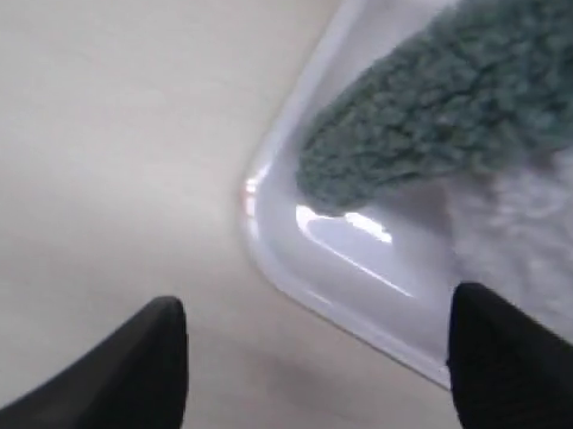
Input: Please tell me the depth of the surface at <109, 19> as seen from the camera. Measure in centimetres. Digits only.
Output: 20.9
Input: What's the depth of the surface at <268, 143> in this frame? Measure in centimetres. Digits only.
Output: 20.7
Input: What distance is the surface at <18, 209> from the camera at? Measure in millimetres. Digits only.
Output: 203
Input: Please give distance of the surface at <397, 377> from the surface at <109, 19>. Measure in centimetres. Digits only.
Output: 16.0
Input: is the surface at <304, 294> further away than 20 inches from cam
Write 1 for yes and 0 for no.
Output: 0
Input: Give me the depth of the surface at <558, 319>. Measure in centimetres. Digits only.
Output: 19.8
